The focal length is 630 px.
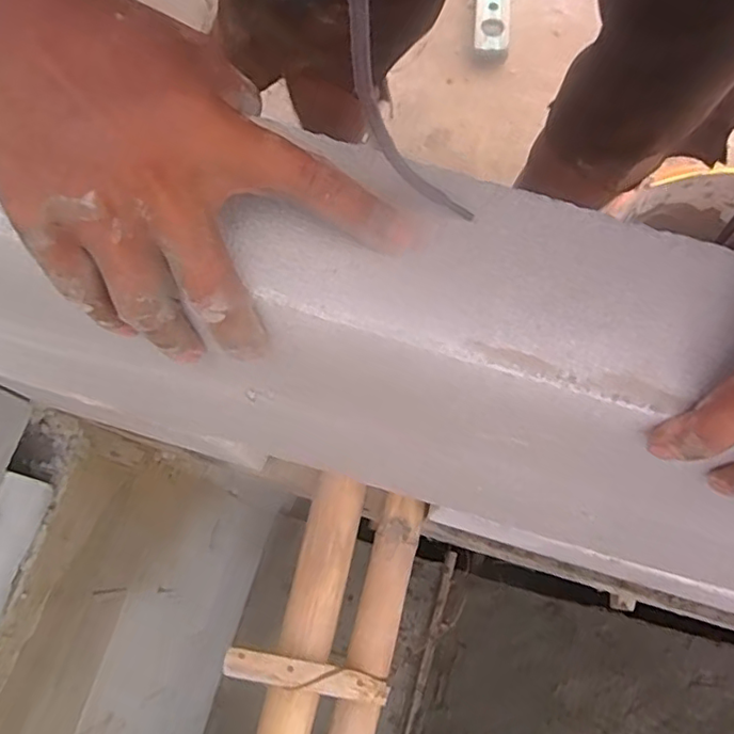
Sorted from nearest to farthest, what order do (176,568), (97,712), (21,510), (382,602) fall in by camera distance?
1. (382,602)
2. (21,510)
3. (97,712)
4. (176,568)

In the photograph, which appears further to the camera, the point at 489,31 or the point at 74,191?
the point at 489,31

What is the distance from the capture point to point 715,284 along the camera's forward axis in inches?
11.19

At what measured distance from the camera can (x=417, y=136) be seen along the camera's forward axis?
1144 mm

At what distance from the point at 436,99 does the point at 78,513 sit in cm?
100.9

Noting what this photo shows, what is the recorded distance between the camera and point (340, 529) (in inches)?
34.45

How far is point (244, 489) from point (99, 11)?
237.6 cm

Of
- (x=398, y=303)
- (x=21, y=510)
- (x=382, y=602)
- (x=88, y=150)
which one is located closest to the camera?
(x=88, y=150)

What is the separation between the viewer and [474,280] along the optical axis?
271mm

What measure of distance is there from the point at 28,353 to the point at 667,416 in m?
0.363

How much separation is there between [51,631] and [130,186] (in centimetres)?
119.9

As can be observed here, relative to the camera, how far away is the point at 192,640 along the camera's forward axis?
2.245m

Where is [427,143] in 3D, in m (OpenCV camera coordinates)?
(0.110, -0.407, 1.140)

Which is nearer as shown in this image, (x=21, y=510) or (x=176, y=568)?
(x=21, y=510)

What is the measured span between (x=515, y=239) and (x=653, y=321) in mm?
69

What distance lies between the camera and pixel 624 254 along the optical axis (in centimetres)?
28.5

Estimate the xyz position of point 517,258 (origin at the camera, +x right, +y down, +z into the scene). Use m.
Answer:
(0.067, -0.048, 0.278)

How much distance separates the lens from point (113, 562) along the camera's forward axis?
1.401m

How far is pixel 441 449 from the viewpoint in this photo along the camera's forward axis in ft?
1.144

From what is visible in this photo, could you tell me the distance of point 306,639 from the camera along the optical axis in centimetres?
83.1

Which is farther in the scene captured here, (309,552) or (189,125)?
(309,552)

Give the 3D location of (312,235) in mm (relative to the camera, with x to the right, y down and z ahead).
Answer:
(-24, -58, 273)

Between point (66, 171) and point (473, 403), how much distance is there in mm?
193
